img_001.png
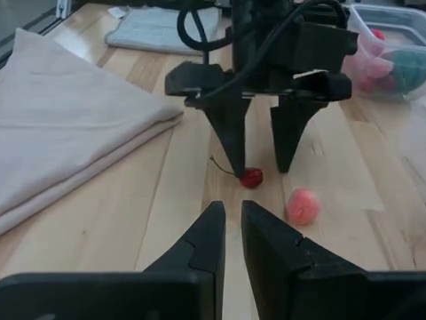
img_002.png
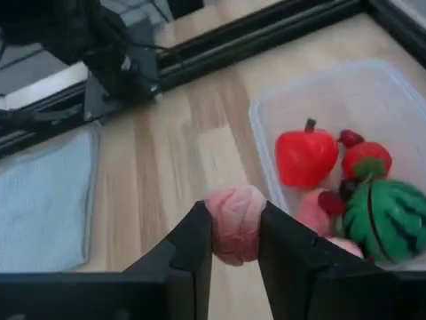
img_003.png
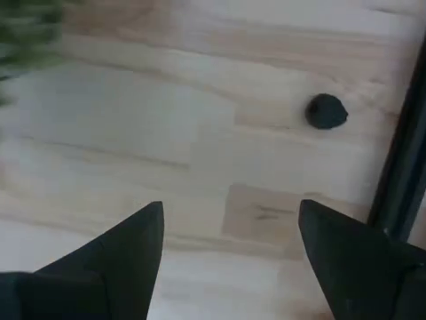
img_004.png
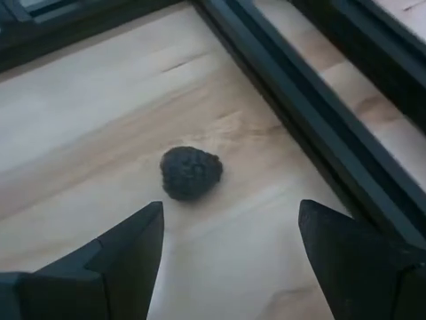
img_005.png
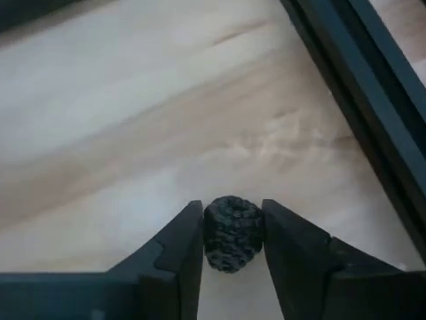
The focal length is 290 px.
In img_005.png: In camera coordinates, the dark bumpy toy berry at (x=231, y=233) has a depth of 9.8cm.
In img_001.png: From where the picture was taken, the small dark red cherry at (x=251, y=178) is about 27.5cm away.
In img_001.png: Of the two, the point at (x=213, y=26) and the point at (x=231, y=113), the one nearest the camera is the point at (x=231, y=113).
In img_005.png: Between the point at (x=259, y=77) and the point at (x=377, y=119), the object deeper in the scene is the point at (x=259, y=77).
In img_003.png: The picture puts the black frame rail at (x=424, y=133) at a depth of 18.5cm.
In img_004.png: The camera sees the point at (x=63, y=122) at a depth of 15.2cm.
